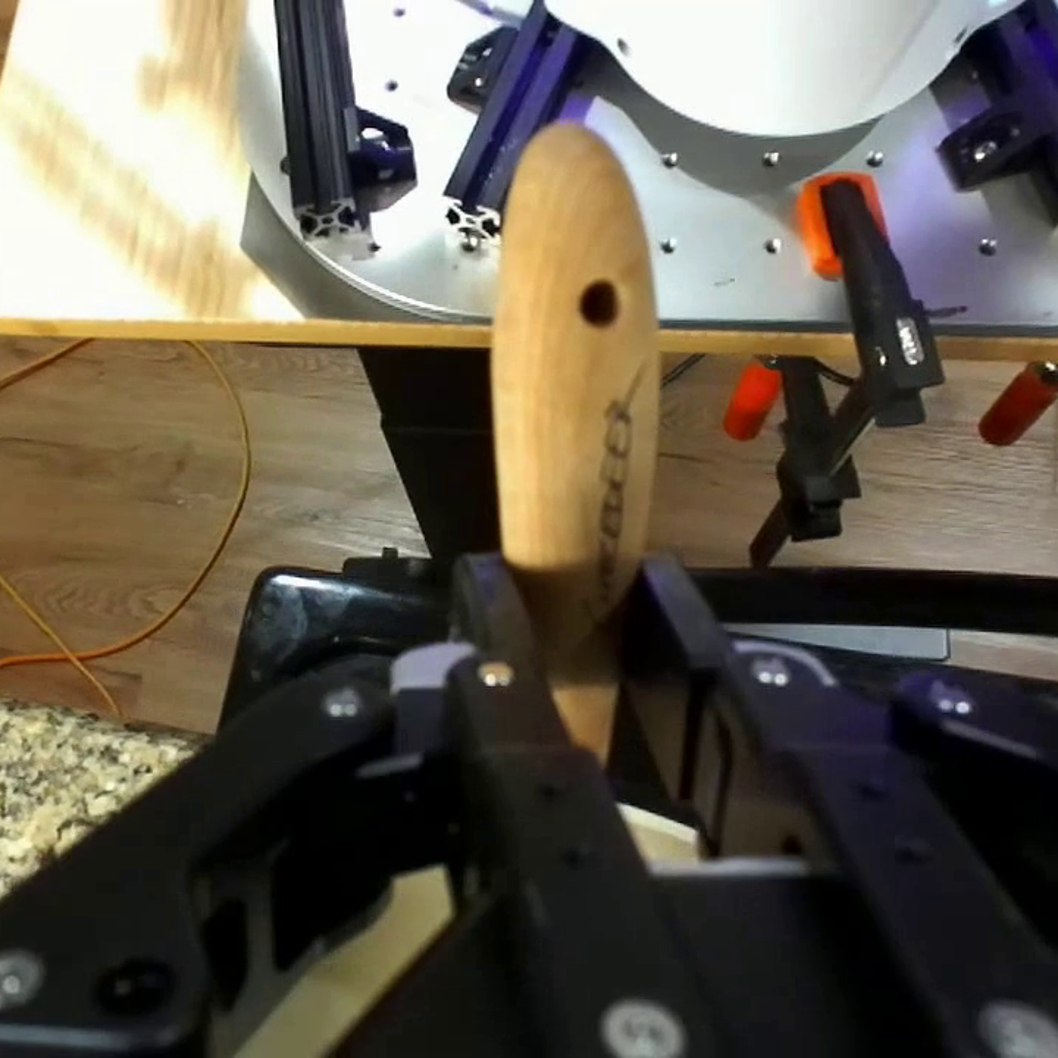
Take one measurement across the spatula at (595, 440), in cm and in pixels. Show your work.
Real size ≈ 2.3 cm
Edges: (495, 440), (657, 440)
Size in pixels = 657 − 495 = 162 px
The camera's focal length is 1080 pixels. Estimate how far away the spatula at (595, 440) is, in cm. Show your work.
Distance from the camera = focal length × real size / size in pixels = 1080 × 2.3 / 162 = 15.3 cm
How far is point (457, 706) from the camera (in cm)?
12.3
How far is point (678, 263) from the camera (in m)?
0.431
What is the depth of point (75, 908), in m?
0.090
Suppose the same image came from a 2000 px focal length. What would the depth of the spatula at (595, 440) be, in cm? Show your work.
Distance from the camera = focal length × real size / size in pixels = 2000 × 2.3 / 162 = 28.4 cm
